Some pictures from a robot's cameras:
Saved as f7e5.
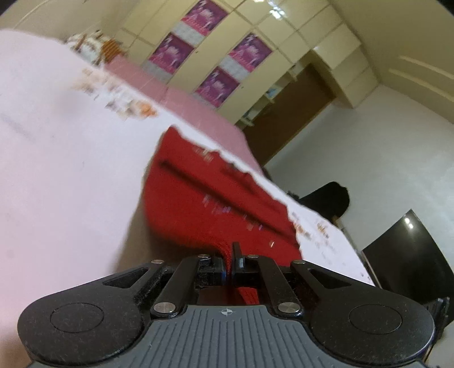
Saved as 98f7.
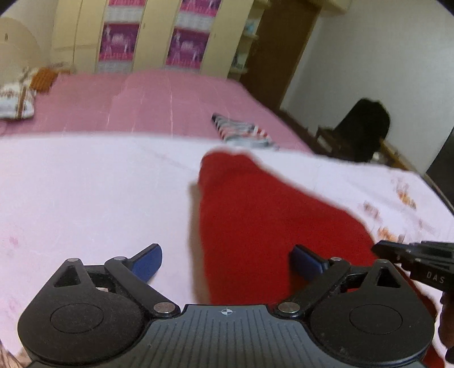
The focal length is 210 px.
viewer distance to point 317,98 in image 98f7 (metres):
2.5
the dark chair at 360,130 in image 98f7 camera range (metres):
1.8
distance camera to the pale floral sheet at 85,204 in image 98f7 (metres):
0.2
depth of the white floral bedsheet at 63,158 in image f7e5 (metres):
0.2
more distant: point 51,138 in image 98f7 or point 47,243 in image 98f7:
point 51,138 in image 98f7
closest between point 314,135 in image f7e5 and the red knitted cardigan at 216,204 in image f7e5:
red knitted cardigan at 216,204 in image f7e5
